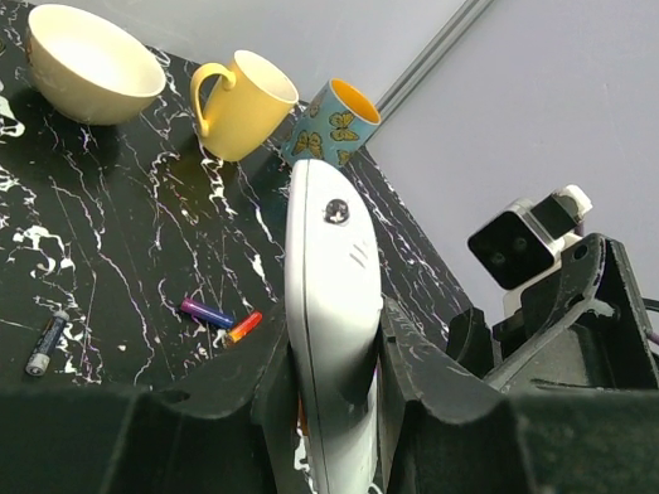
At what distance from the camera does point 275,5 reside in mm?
664

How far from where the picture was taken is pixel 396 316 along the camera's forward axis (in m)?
0.122

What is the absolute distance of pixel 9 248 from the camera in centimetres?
32.9

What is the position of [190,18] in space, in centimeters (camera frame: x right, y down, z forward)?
(-17.5, -29.0, 62.3)

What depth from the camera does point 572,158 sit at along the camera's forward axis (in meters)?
0.712

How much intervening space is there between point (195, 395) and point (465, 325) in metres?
0.222

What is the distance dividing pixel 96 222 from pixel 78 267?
0.050 meters

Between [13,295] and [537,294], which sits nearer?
[537,294]

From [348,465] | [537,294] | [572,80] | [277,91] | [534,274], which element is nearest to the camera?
[348,465]

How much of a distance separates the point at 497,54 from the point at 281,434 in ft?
2.728

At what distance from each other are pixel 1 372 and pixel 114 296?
0.090 metres

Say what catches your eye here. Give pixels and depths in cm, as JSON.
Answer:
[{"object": "remote", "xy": [333, 319], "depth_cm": 9.9}]

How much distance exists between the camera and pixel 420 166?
881 mm

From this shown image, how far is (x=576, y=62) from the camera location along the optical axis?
71.3cm

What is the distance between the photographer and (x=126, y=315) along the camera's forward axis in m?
0.353

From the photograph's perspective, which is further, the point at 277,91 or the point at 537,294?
the point at 277,91

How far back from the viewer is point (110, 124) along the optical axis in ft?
1.489

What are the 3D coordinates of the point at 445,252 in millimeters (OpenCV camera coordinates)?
(193, 9, 811)
